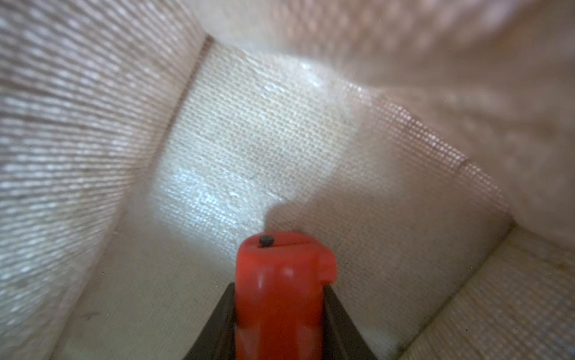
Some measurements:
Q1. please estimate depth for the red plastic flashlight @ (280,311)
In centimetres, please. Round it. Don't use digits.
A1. Seven centimetres.

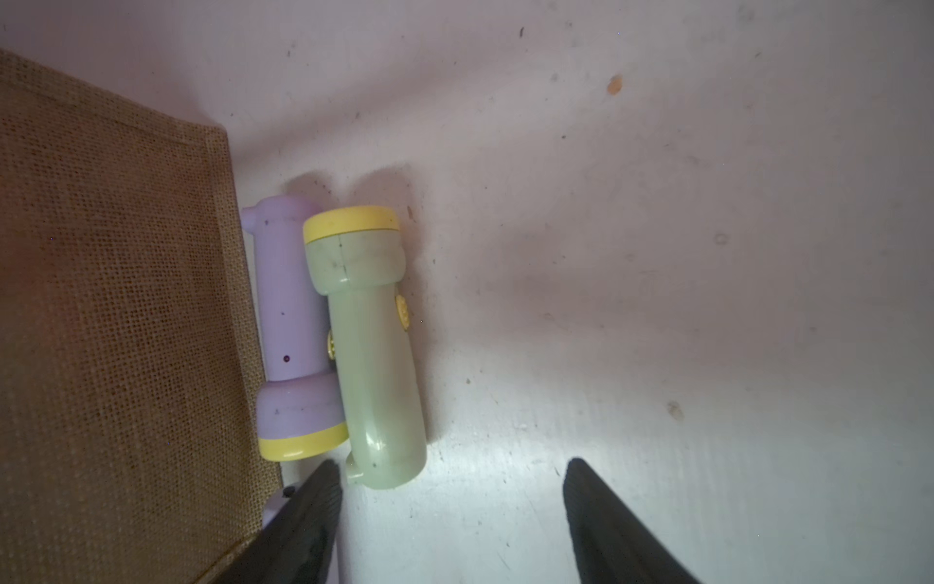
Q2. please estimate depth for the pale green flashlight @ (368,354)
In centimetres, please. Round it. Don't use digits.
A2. Fifteen centimetres.

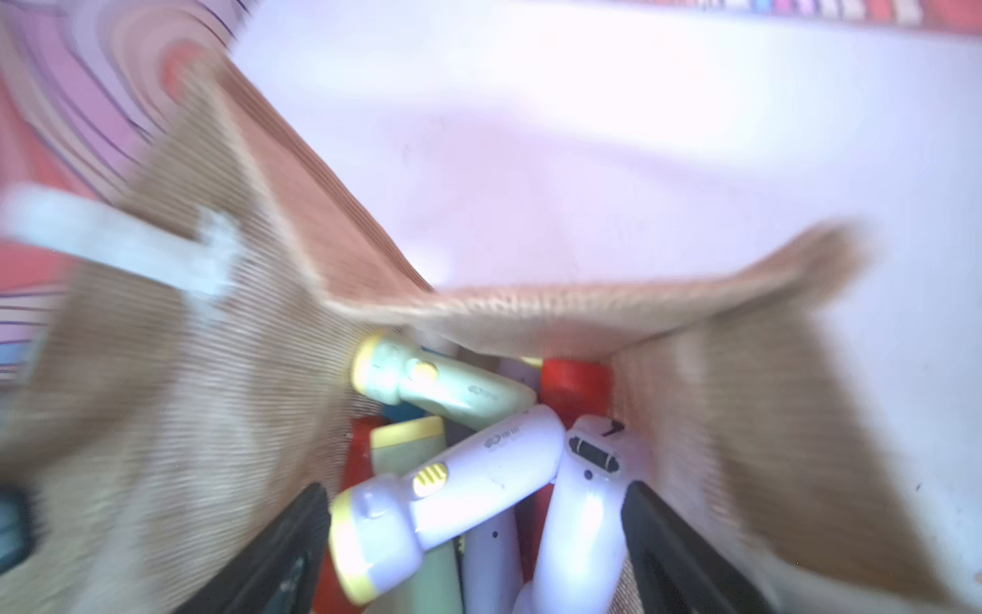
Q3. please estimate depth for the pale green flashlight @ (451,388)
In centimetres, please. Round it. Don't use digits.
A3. Twenty-two centimetres.

